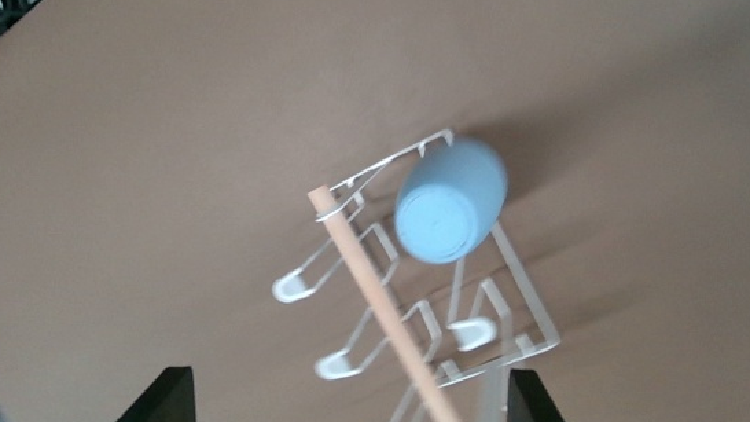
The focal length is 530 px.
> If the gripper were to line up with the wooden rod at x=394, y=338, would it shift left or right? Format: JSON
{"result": "right"}
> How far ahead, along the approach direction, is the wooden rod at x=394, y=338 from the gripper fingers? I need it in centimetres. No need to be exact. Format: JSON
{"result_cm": 18}
